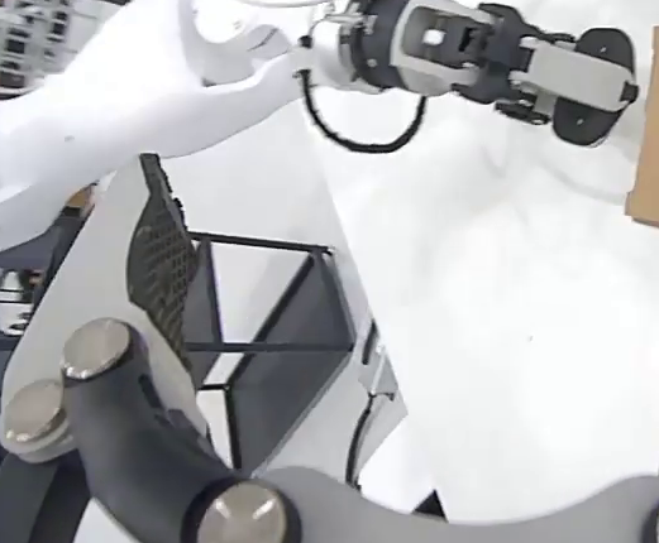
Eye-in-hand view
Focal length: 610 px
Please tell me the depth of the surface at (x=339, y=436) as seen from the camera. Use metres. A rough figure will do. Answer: 1.8 m.
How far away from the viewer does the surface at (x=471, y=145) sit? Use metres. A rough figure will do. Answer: 0.4 m.
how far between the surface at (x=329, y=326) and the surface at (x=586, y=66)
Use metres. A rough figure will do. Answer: 1.5 m.
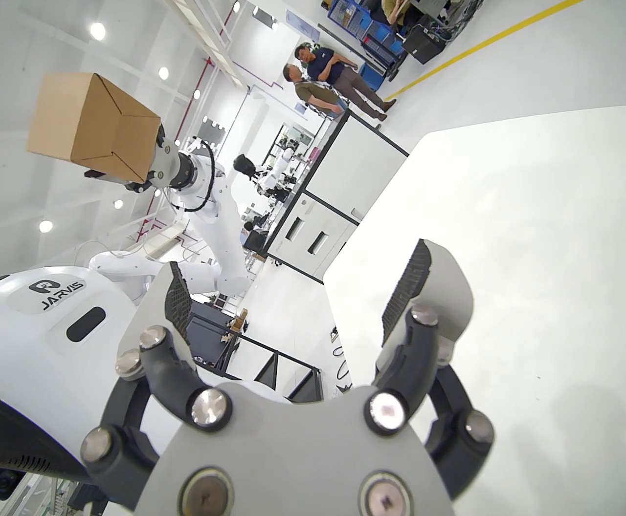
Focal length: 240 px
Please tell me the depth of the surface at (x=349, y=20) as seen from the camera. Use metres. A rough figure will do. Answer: 3.5 m.
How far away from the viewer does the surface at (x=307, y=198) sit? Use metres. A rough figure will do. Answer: 1.1 m.
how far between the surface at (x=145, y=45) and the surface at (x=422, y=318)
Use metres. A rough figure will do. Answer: 5.3 m.
